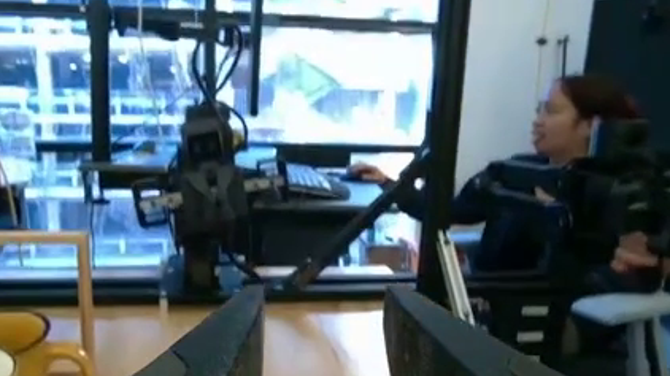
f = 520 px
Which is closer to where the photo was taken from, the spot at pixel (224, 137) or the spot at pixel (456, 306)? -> The spot at pixel (224, 137)
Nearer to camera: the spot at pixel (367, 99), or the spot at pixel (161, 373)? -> The spot at pixel (161, 373)
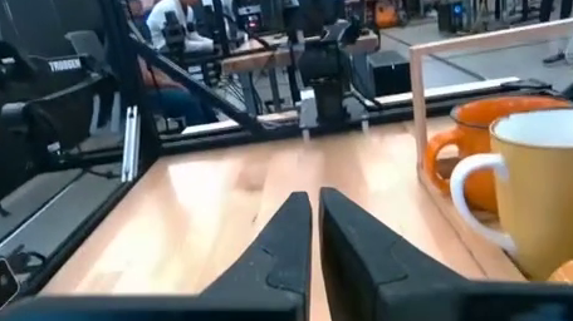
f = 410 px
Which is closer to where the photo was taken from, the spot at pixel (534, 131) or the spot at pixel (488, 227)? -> The spot at pixel (534, 131)
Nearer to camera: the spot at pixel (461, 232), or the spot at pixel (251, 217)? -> The spot at pixel (461, 232)
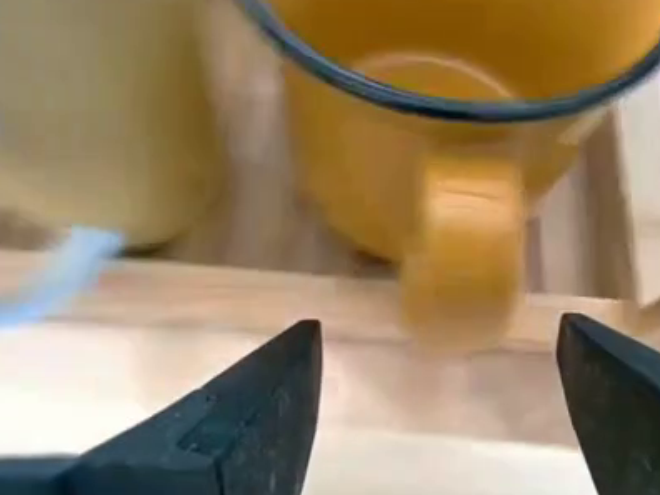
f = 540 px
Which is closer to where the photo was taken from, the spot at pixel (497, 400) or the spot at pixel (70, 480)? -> The spot at pixel (70, 480)
